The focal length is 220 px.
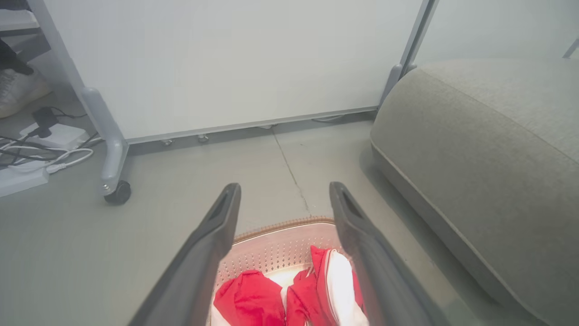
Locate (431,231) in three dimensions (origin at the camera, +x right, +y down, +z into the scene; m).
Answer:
(0.359, 0.184, 0.542)

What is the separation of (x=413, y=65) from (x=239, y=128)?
2.180ft

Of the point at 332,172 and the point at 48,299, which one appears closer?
the point at 48,299

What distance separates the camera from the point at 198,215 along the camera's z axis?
0.542m

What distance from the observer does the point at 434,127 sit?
43.1 centimetres

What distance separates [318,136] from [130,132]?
1.917 ft

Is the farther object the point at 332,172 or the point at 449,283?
the point at 332,172

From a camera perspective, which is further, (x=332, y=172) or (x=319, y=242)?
(x=332, y=172)

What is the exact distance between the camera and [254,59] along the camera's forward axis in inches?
23.42

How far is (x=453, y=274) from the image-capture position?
46.5cm

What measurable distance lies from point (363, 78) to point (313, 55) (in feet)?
0.752

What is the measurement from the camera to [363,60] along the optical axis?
0.718 metres

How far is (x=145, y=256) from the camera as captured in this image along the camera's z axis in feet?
1.516

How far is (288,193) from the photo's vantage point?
24.01 inches

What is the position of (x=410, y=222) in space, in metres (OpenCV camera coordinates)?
(0.314, 0.167, 0.559)

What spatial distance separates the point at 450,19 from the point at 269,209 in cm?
86.7

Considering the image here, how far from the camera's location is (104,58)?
470mm
